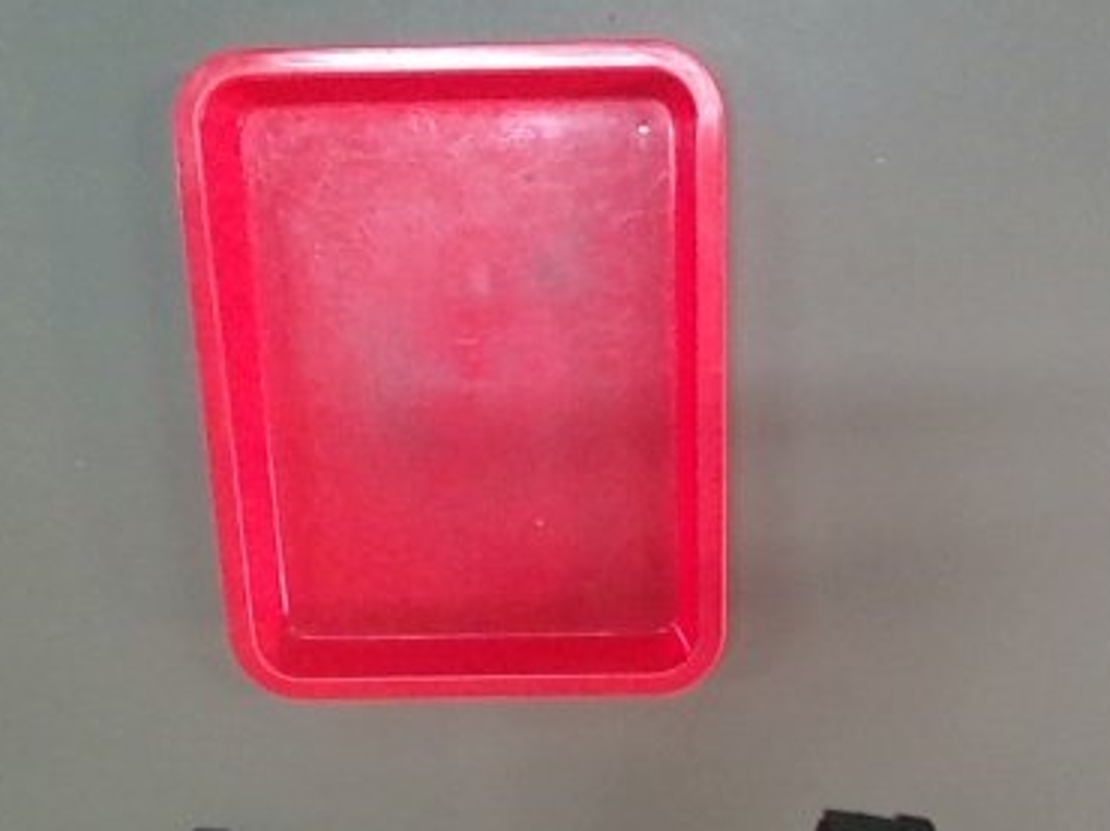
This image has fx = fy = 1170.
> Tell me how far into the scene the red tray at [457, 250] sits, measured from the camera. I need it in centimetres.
59.3
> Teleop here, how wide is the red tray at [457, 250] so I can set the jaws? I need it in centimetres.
26.3
